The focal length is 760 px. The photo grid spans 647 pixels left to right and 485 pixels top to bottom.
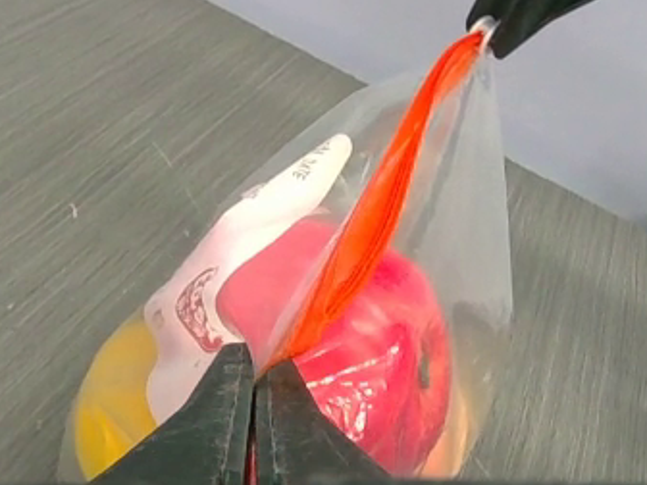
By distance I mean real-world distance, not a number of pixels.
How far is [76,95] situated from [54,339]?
0.233 meters

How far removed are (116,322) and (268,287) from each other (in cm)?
26.0

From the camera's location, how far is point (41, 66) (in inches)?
22.26

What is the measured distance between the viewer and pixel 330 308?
17.9cm

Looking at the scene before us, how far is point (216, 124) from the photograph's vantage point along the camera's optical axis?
0.586m

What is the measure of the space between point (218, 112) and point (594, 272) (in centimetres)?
32.0

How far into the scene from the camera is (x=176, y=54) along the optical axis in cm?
64.1

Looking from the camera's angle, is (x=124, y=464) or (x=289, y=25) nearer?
(x=124, y=464)

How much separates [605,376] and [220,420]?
472mm

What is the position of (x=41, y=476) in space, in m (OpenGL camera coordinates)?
(-0.130, -0.108, -0.334)

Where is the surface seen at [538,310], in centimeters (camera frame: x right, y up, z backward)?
(15.2, -4.9, -54.9)

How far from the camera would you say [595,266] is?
2.020ft

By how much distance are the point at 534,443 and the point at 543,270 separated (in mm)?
171

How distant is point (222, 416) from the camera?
0.338 feet

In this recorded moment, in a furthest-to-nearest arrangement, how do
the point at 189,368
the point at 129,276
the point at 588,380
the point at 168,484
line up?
1. the point at 588,380
2. the point at 129,276
3. the point at 189,368
4. the point at 168,484

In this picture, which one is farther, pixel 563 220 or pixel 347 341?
pixel 563 220

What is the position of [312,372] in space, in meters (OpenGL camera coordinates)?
(-0.003, -0.030, -0.172)

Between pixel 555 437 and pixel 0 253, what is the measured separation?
347 millimetres

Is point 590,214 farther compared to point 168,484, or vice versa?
point 590,214

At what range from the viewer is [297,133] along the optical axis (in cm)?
61.1

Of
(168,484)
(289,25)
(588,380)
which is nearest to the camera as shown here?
(168,484)

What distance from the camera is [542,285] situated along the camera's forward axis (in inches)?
22.51

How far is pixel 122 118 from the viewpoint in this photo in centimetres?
55.1
